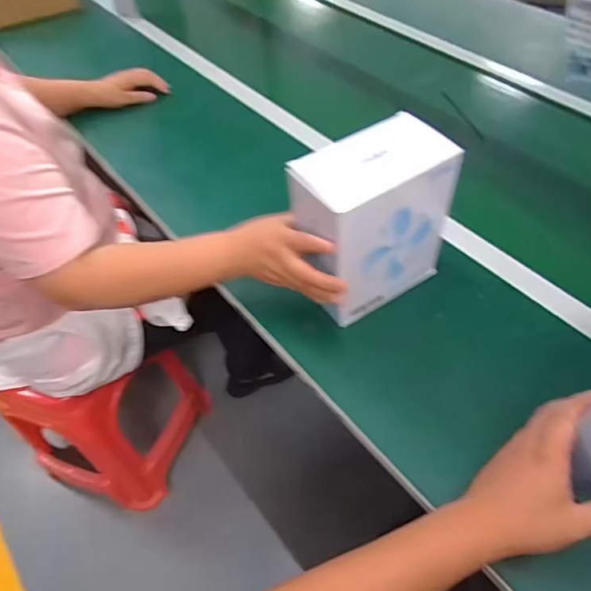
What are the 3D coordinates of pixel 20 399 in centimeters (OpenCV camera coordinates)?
(-56.3, 21.4, 95.4)

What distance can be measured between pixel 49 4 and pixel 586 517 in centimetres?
164.0

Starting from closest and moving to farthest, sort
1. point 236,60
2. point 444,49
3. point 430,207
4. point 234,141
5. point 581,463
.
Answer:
point 581,463 → point 430,207 → point 234,141 → point 444,49 → point 236,60

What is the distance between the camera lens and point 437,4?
1476mm

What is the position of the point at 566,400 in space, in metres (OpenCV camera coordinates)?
(0.256, 0.099, 0.428)

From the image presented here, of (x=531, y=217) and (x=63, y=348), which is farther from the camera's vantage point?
(x=63, y=348)

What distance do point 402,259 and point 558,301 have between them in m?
0.229

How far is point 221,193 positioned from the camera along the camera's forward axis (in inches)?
37.56

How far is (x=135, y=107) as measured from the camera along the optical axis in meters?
1.022

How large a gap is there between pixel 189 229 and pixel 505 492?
29.98 inches

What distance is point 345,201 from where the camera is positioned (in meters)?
0.458

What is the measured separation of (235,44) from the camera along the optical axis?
5.601ft

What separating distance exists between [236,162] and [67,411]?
0.595 m

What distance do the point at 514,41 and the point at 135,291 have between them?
1246 mm

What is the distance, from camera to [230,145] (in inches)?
37.56

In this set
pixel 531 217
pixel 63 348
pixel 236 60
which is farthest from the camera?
pixel 236 60

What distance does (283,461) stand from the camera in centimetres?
116.6

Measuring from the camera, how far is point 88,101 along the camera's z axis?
93.5 cm

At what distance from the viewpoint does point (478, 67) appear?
3.424 feet

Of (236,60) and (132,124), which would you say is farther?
(236,60)

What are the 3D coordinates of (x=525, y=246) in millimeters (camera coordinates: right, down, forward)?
(344, -72, 697)

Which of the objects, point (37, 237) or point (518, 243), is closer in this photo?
point (37, 237)

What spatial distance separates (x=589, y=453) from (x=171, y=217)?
814mm
